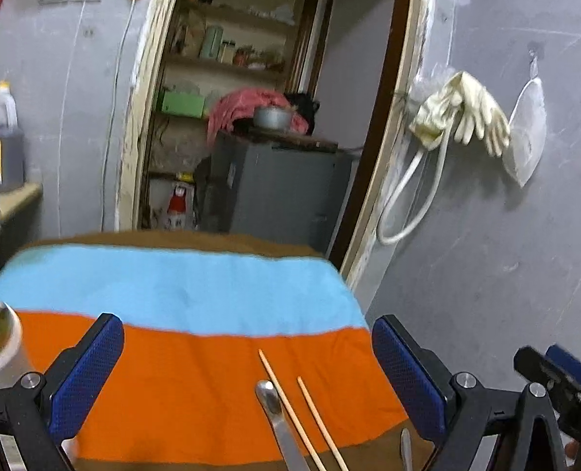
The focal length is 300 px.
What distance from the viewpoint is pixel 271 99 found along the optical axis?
5.227 ft

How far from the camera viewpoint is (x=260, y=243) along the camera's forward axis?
1.668ft

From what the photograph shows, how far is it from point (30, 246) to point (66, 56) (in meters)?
0.449

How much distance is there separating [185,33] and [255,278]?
1.785 m

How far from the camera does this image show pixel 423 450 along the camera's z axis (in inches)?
8.60

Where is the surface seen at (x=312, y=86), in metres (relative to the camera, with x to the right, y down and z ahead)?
(0.160, -0.936, 1.719)

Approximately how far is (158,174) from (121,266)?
5.419 feet

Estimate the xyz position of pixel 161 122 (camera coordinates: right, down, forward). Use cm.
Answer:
(-80.0, -72.3, 166.9)

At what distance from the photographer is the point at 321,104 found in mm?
1622

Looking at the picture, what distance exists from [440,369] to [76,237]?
479mm

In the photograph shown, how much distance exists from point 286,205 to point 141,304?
94.3cm

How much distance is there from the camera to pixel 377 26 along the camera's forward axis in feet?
3.646

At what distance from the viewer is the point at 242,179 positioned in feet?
3.560

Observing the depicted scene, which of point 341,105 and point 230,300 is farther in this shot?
point 341,105

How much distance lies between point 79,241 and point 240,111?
1.390m

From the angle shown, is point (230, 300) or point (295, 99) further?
point (295, 99)

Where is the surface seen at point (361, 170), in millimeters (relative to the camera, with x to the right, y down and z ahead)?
(238, -212, 956)

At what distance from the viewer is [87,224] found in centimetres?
62.0

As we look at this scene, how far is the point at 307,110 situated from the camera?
5.491ft

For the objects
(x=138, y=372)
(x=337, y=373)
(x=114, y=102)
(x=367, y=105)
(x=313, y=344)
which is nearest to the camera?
(x=138, y=372)

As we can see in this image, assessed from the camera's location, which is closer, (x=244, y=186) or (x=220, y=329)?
(x=220, y=329)

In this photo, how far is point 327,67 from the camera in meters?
1.558

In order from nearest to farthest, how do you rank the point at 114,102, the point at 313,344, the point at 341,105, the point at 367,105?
the point at 313,344 → the point at 114,102 → the point at 367,105 → the point at 341,105
